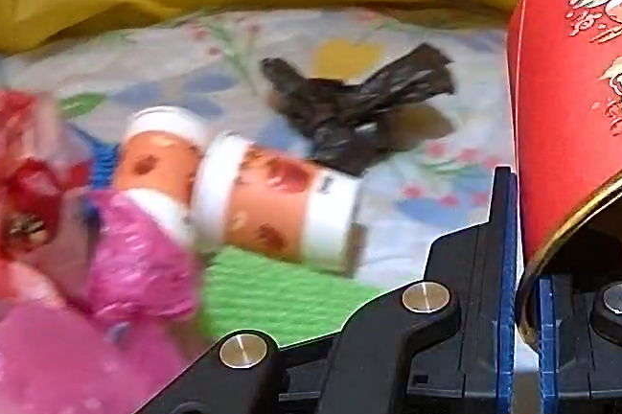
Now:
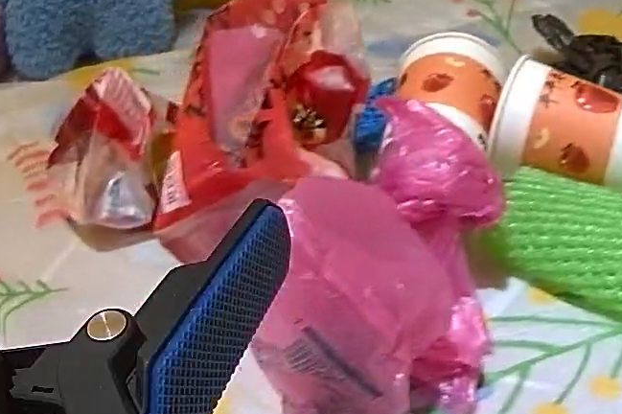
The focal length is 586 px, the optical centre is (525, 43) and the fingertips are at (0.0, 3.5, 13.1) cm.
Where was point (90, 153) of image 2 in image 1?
out of view
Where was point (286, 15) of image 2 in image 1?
[4, 114]
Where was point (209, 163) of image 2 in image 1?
out of view
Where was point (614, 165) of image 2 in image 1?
[309, 242]
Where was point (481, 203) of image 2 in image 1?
[174, 301]
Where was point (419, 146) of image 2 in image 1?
[117, 250]
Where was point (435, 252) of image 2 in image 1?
[135, 355]
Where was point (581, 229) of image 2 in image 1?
[273, 316]
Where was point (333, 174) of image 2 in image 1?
[39, 295]
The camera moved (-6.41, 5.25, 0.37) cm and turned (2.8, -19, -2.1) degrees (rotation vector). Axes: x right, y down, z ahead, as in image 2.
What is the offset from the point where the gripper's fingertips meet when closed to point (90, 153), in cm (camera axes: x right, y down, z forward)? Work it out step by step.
Same point in image 1: out of view, so can't triangulate
Estimated depth ≈ 23.0 cm
Right of the camera ≈ -21.8 cm
Down from the camera ≈ 5.6 cm
From the fingertips = (right, down, depth) - fingertips = (-21.8, 5.6, 23.0) - (0.0, 3.5, 13.1) = (-21.8, 2.1, 9.9) cm
Would closing now pinch that exact spot? no
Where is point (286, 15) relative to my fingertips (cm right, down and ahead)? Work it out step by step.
Same point in image 1: (4, 114)
Lens distortion: too large to triangulate
Estimated depth ≈ 24.9 cm
Right of the camera ≈ -10.8 cm
Down from the camera ≈ -1.2 cm
From the fingertips = (right, down, depth) - fingertips = (-10.8, -1.2, 24.9) - (0.0, 3.5, 13.1) = (-10.8, -4.7, 11.8) cm
Would closing now pinch that exact spot? no
